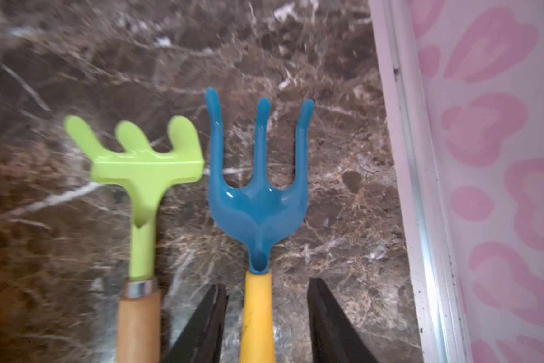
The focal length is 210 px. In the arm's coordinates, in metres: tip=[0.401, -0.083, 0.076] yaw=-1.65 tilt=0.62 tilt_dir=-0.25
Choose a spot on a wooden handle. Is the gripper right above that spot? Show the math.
Wooden handle: at (139, 311)
Spot straight below the gripper: (260, 270)
Gap right in the image ≈ -0.072 m
Gap up in the image ≈ -0.019 m
Image right, in the arm's axes = (cos(yaw), sin(yaw)) = (cos(-1.65), sin(-1.65)) = (-0.079, -0.997)
Image up, in the arm's axes = (-sin(yaw), cos(yaw)) = (0.997, -0.079)
Move = gap right × image right + gap up × image up = -0.072 × (-0.079, -0.997) + (-0.019) × (0.997, -0.079) = (-0.013, 0.073) m
Target = tip + move = (0.401, -0.083) + (-0.013, 0.073) = (0.388, -0.010) m
Distance to move = √((-0.013)² + 0.073²) = 0.074 m
Lined up (within 0.02 m)? 0.074 ≥ 0.02, so no
